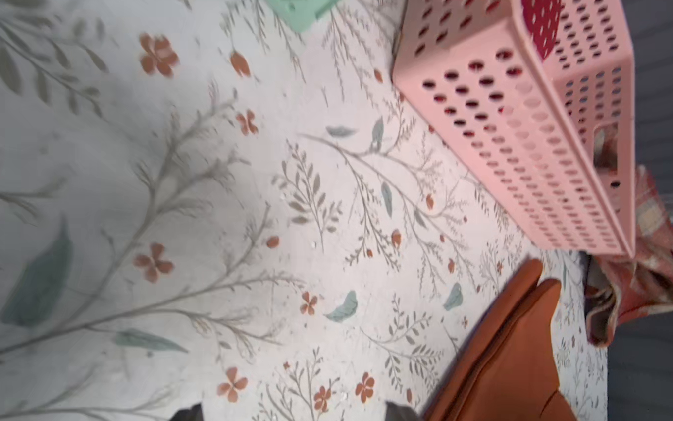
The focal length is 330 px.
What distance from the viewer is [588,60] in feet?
1.50

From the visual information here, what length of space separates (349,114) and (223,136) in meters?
0.09

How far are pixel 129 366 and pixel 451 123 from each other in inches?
9.87

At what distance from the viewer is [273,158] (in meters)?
0.17

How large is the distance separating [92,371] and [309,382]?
104mm

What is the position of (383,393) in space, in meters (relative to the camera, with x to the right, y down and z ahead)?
(0.029, 0.110, 0.213)

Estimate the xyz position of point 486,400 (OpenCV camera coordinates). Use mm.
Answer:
(126, 154, 298)

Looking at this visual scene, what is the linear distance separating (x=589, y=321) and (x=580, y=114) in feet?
0.98

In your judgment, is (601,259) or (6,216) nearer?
(6,216)

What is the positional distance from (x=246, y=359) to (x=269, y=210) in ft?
0.22

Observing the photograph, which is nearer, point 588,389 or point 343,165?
point 343,165

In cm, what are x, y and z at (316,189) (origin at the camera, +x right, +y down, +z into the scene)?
(-1.3, -1.1, 18.7)

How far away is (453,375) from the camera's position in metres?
0.27

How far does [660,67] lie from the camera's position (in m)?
0.50

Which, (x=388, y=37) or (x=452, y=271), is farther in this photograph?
(x=452, y=271)

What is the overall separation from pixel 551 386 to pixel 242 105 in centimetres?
45.0

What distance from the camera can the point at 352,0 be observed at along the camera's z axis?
22.7 cm

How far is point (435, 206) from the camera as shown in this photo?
10.91 inches

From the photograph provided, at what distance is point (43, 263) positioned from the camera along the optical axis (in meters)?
0.10

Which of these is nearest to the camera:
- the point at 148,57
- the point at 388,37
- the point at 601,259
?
the point at 148,57

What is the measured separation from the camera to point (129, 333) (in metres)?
0.11

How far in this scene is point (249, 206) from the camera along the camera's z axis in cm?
15.6

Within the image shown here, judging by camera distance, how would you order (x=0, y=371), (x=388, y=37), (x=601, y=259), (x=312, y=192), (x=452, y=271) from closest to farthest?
(x=0, y=371) → (x=312, y=192) → (x=388, y=37) → (x=452, y=271) → (x=601, y=259)
